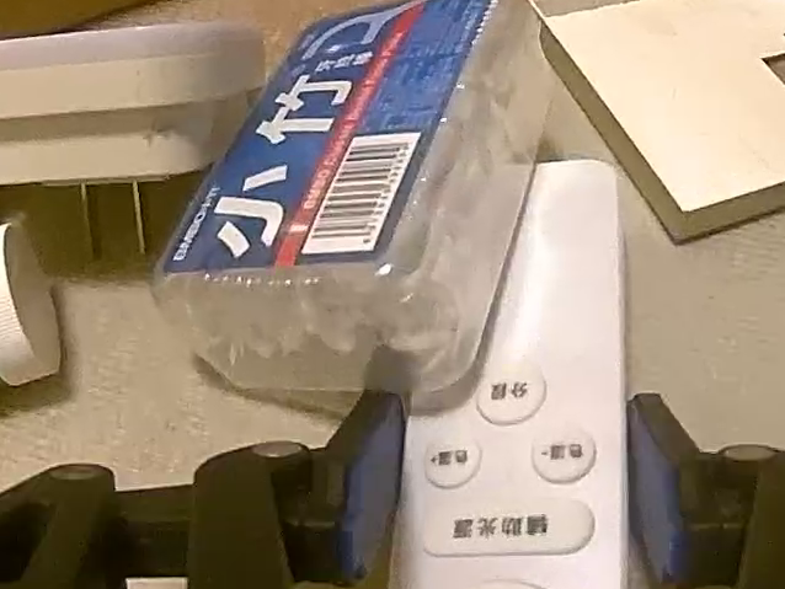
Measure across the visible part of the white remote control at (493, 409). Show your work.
Actual size ≈ 3.4 cm
Edge pixels: (411, 407), (624, 413)
Size in pixels = √((624 - 411)² + (413 - 407)²) = 213 px
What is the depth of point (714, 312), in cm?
18.9
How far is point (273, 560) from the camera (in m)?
0.078
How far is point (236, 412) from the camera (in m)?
0.164
